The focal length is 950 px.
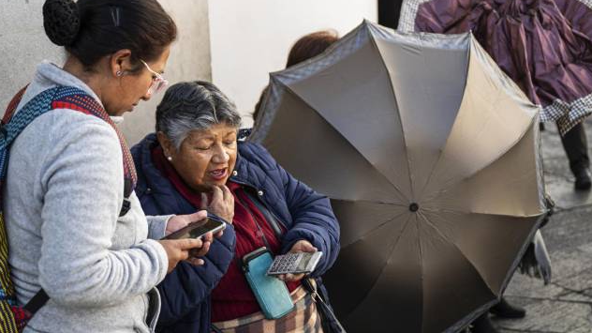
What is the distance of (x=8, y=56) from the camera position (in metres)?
3.56

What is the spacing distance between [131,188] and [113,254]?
18cm

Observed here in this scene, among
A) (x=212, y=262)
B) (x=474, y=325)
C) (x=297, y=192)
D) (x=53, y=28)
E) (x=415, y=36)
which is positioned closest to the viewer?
(x=53, y=28)

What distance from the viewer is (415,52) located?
3521mm

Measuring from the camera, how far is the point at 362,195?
3329 mm

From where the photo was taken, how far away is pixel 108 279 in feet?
6.57

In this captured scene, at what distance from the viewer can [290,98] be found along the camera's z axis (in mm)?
3502

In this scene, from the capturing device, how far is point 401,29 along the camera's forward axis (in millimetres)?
4816

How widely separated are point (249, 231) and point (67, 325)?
85cm

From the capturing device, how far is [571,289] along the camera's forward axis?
522cm

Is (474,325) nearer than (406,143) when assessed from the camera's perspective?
No

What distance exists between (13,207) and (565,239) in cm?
453

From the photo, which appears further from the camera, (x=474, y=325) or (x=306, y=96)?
(x=474, y=325)

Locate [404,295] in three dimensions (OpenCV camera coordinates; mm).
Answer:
(390, 463, 3438)

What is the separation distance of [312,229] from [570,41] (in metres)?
2.51

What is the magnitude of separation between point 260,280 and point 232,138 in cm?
43

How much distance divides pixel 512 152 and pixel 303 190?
899 mm

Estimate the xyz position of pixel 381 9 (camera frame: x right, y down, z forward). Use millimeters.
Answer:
(831, -1517, 9193)

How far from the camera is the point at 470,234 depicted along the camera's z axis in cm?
341

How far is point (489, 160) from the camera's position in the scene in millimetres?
3404

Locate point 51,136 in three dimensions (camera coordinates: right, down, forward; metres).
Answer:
(-0.52, -0.06, 1.99)

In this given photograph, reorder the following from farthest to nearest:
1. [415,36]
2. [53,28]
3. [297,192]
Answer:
[415,36], [297,192], [53,28]

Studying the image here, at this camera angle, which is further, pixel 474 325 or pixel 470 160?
pixel 474 325
